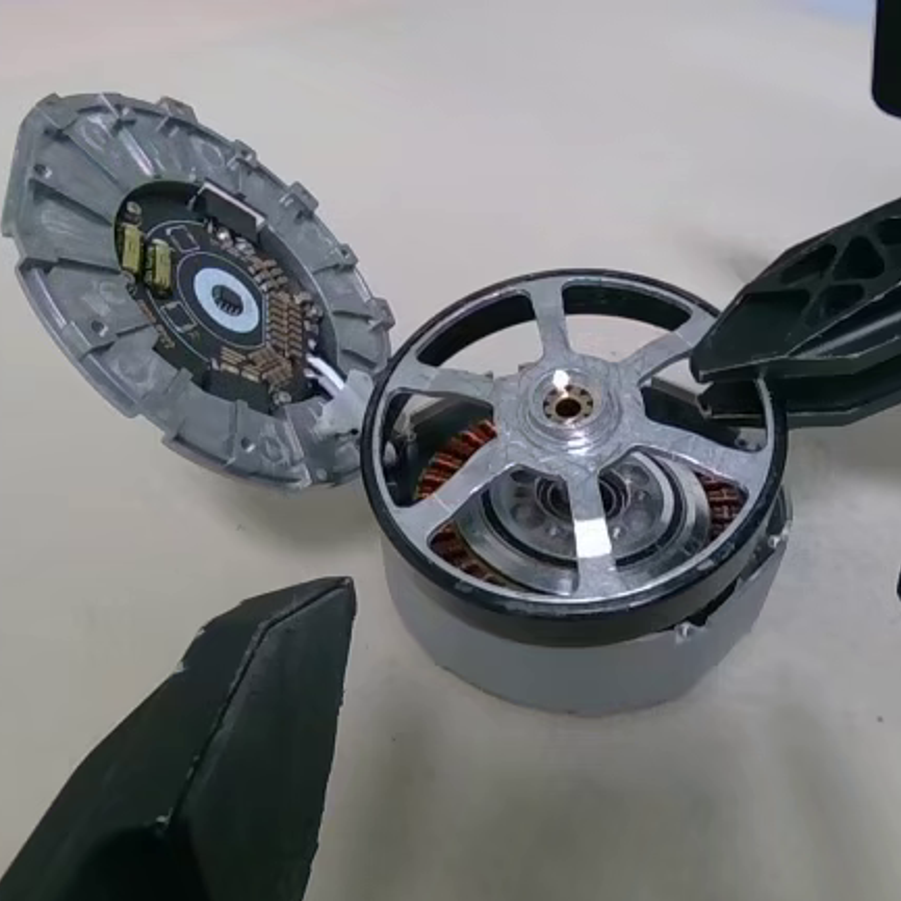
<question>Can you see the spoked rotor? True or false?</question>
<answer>true</answer>
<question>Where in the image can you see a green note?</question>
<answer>not in frame</answer>
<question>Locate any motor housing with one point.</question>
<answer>567,652</answer>
